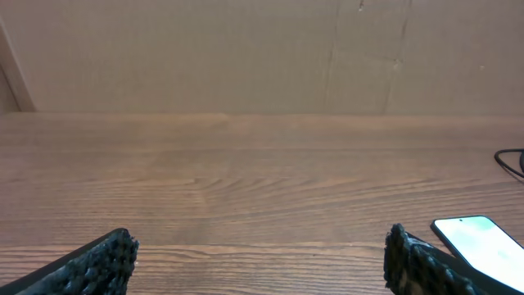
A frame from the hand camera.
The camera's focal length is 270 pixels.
Is the phone right of the gripper or left of it?
Right.
fingertips to the phone, forward component along the tool axis only in centimetres? Round it. Don't use digits.
Fifteen centimetres.
